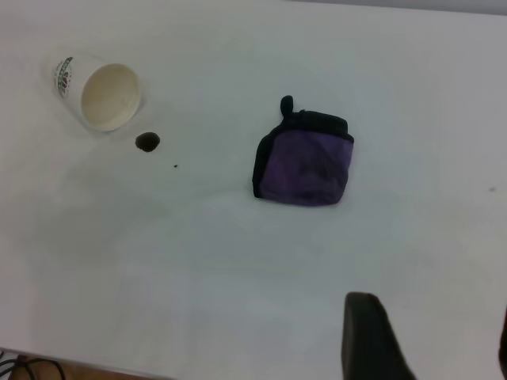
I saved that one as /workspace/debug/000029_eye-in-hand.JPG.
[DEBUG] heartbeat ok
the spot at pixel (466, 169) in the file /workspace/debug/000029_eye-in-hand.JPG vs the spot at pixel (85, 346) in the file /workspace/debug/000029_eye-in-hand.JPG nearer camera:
spot at pixel (85, 346) in the file /workspace/debug/000029_eye-in-hand.JPG
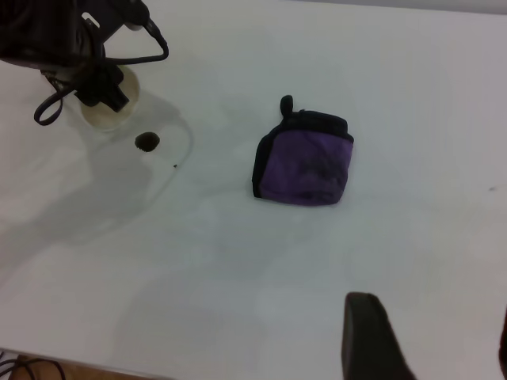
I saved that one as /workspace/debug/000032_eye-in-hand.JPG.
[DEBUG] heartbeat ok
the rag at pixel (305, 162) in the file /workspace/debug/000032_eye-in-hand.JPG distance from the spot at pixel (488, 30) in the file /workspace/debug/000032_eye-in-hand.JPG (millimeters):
360
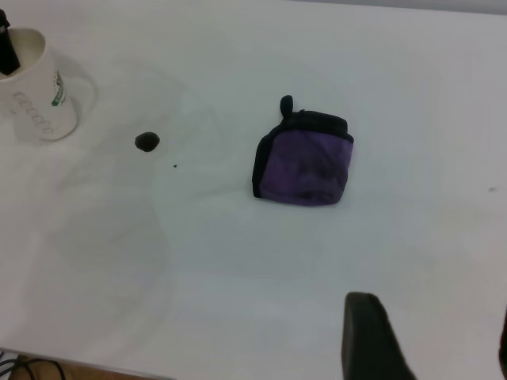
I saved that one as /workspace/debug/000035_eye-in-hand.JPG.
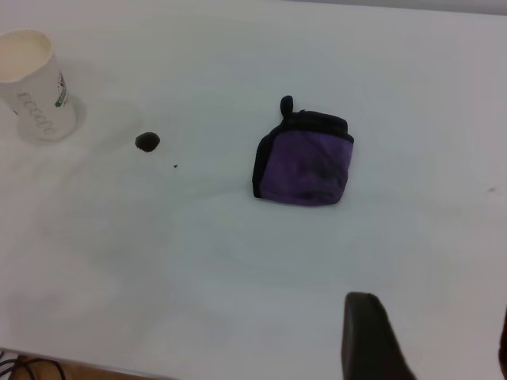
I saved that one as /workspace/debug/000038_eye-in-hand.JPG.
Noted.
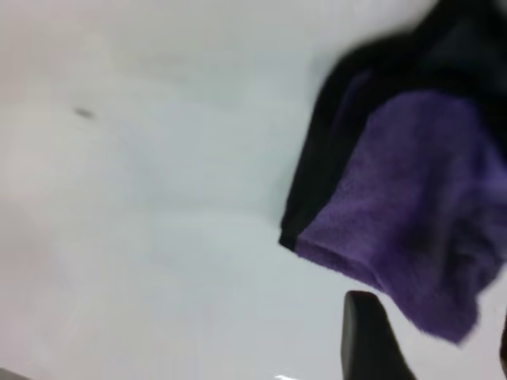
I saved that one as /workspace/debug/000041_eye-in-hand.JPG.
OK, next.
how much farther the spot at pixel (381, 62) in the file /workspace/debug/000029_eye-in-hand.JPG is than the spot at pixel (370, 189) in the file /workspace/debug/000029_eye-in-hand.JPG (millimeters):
111
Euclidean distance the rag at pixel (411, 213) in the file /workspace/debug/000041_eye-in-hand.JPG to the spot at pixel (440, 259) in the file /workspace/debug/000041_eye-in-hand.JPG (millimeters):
28
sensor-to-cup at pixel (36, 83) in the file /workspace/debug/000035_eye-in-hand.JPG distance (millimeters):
542
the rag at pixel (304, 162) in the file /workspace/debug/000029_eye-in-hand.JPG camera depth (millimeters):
560
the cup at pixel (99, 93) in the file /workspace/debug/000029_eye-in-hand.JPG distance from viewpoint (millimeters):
616
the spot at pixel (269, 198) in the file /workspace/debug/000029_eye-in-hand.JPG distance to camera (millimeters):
551
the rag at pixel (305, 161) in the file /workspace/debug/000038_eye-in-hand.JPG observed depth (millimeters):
562
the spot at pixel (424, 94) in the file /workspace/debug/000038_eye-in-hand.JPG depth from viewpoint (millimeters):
631
